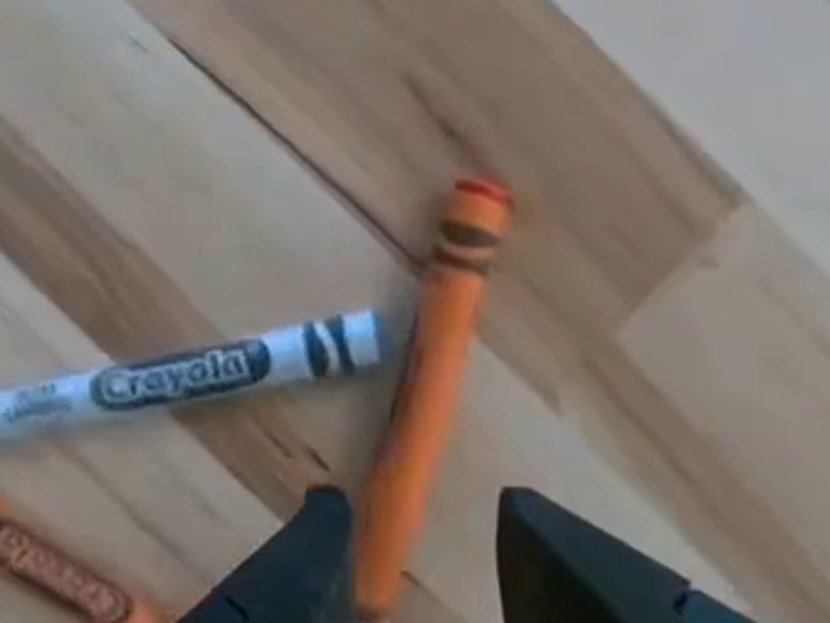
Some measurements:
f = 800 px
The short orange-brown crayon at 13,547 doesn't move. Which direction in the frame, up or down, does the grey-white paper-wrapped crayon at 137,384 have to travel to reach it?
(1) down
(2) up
1
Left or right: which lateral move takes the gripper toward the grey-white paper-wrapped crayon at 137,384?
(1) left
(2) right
1
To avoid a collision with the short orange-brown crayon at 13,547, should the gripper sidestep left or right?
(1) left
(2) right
2
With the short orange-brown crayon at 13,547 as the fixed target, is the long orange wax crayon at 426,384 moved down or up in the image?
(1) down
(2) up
1
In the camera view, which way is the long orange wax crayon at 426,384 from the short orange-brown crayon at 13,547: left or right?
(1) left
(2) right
2
